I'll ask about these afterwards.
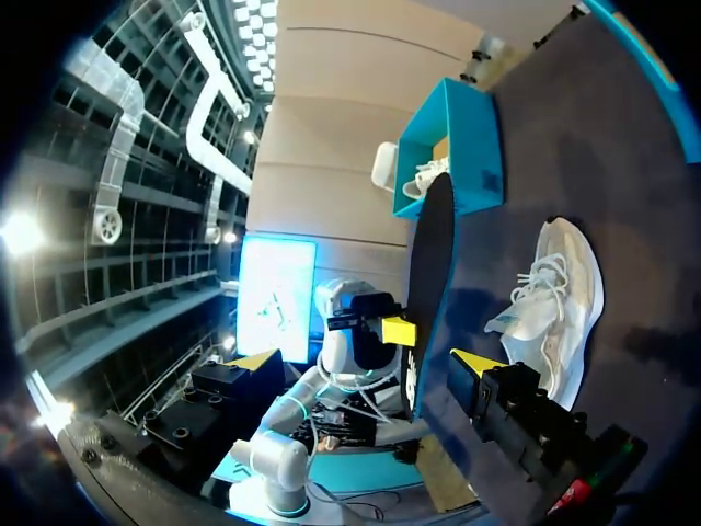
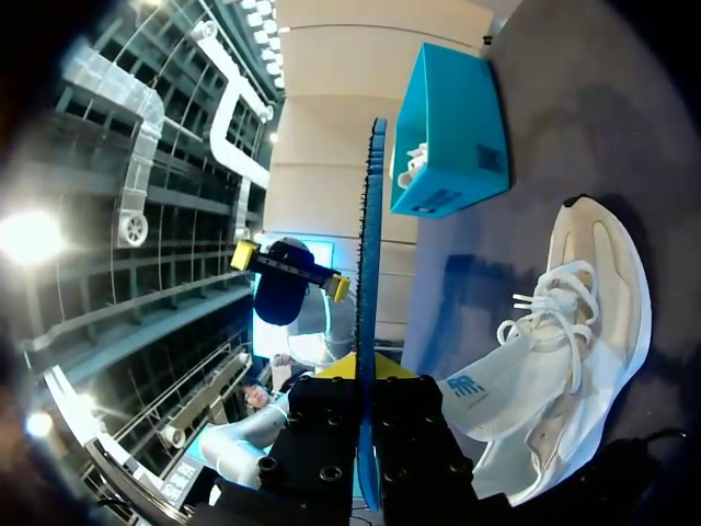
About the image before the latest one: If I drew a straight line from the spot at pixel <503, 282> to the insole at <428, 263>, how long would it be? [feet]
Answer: 1.0 ft
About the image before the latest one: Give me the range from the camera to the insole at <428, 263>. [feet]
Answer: 0.7 ft
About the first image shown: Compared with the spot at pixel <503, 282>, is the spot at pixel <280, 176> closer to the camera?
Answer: No
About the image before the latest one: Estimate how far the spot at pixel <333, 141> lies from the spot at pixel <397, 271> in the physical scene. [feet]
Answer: 4.5 ft
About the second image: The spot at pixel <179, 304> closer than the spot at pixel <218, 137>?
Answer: No
